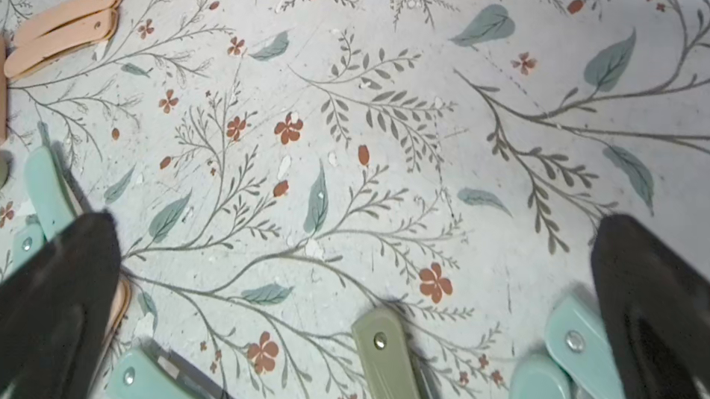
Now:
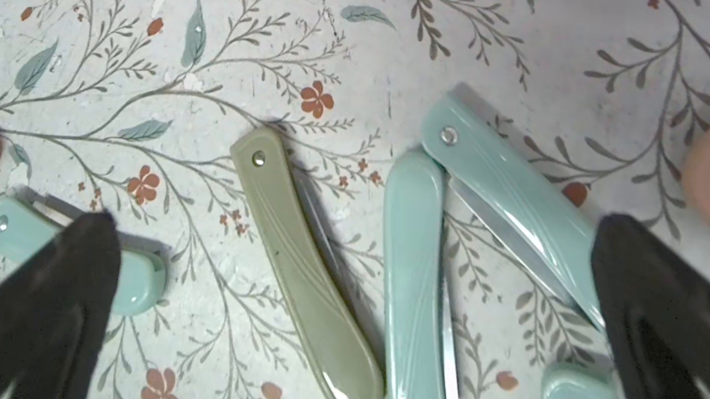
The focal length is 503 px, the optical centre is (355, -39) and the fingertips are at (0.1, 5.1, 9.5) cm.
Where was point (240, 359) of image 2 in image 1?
out of view
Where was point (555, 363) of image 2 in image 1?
out of view
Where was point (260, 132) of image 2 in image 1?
[381, 312]
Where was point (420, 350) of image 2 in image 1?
out of view
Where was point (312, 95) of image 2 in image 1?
[430, 278]
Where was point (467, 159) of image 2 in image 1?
[596, 370]
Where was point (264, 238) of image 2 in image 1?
out of view
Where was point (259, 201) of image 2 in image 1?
[380, 389]
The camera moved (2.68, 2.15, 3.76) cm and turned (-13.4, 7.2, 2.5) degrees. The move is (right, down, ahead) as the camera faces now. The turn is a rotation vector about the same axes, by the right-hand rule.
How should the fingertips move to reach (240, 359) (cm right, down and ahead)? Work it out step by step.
Match in image 1: out of view, so can't triangulate
Depth by eye ≈ 19.8 cm
Right of the camera ≈ -4.5 cm
Down from the camera ≈ 14.7 cm
From the fingertips = (right, down, depth) - fingertips = (-4.5, 14.7, 19.8) - (0.1, 5.1, 9.5) = (-4.6, 9.6, 10.3) cm
Is that point where the fingertips would close? no
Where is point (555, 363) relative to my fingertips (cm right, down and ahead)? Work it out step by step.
Match in image 1: out of view, so can't triangulate
Depth by eye ≈ 16.8 cm
Right of the camera ≈ 6.7 cm
Down from the camera ≈ 12.6 cm
From the fingertips = (right, down, depth) - fingertips = (6.7, 12.6, 16.8) - (0.1, 5.1, 9.5) = (6.6, 7.5, 7.3) cm
Is that point where the fingertips would close? no
